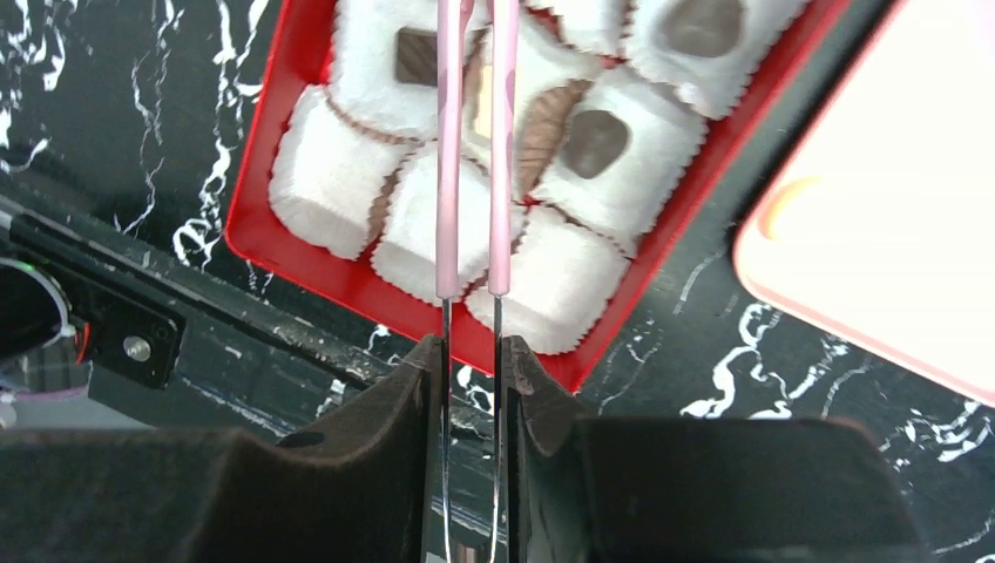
Prompt: What's the sideways correction so the jaws line up with the pale round chocolate at (699, 29)? Give it in millimeters.
Response: Maybe 100 mm to the right.

Prompt: Tell me the along-axis distance from the gripper's tips to the dark brown chocolate at (415, 59). Give it in millimeters.
Response: Roughly 172 mm.

Prompt: What's the left-right separation from the fingertips to the red box at (343, 280)? Give it in millimeters.
Response: Estimate: 77 mm to the left.

Prompt: How far are you from the pink tweezers at (499, 280)? Measure from the fingertips. Give it in millimeters.
Response: approx 21 mm

Prompt: From the wrist camera view, is the dark brown chocolate at (415, 59) on the gripper's left side?
Response: Yes

Prompt: remaining gripper advance to the red box at (343, 280)? Give it in millimeters.
Response: Close to 102 mm.

